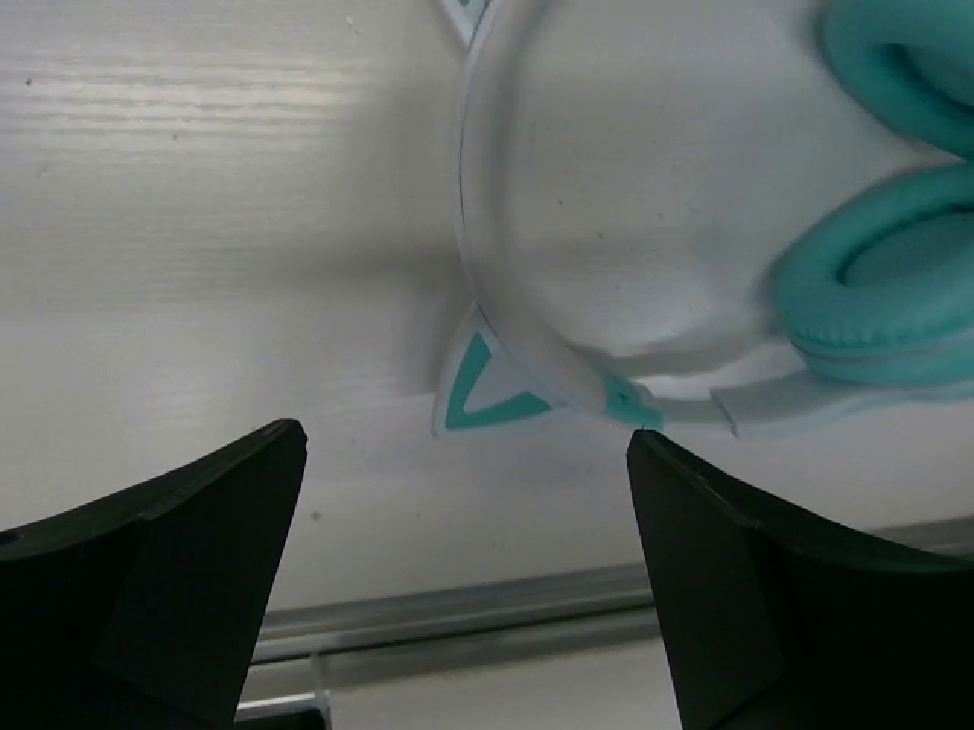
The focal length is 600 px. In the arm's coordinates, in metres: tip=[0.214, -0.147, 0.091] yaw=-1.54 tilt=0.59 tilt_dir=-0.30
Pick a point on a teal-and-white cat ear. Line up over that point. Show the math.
Teal-and-white cat ear: pixel (489, 391)
Spot straight below the gripper: (429, 352)
Error right in the image ≈ 0.018 m
Error up in the image ≈ -0.008 m
Image right, in the arm's axes = (cos(yaw), sin(yaw)) = (cos(-1.54), sin(-1.54)) = (0.031, -1.000)
Image up, in the arm's axes = (-sin(yaw), cos(yaw)) = (1.000, 0.031)
Move = error right × image right + error up × image up = 0.018 × (0.031, -1.000) + (-0.008) × (1.000, 0.031) = (-0.007, -0.018) m
Target = tip + move = (0.214, -0.147) + (-0.007, -0.018) = (0.207, -0.165) m
Length of the move = √((-0.007)² + (-0.018)²) = 0.019 m
Lined up before moving (within 0.02 m)? 0.019 < 0.02, so yes
